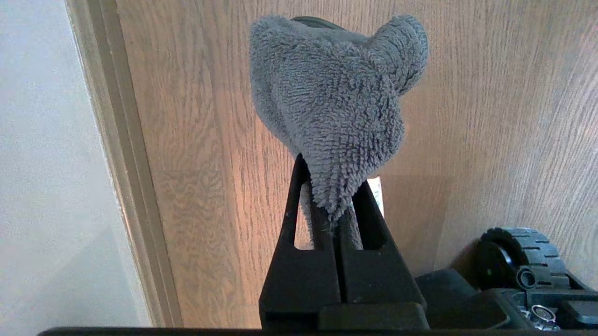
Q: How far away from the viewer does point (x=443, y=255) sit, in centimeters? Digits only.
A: 55.4
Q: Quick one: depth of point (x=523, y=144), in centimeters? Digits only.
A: 46.9
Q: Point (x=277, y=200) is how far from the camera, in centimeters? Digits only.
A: 51.2
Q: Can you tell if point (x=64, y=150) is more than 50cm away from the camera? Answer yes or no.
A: no
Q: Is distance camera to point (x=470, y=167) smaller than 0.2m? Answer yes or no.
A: no
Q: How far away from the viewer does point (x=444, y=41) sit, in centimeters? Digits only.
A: 41.6
